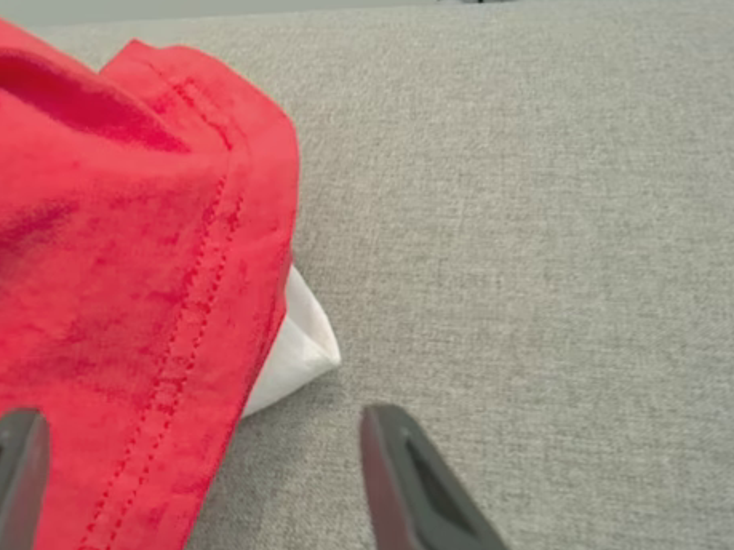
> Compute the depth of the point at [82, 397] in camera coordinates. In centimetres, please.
14.8 centimetres
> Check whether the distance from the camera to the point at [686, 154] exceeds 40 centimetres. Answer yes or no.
No
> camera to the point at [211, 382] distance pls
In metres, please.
0.153 metres
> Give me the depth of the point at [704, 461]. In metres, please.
0.185 metres
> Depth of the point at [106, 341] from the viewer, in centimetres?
15.1 centimetres
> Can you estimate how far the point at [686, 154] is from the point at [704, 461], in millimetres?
124 millimetres
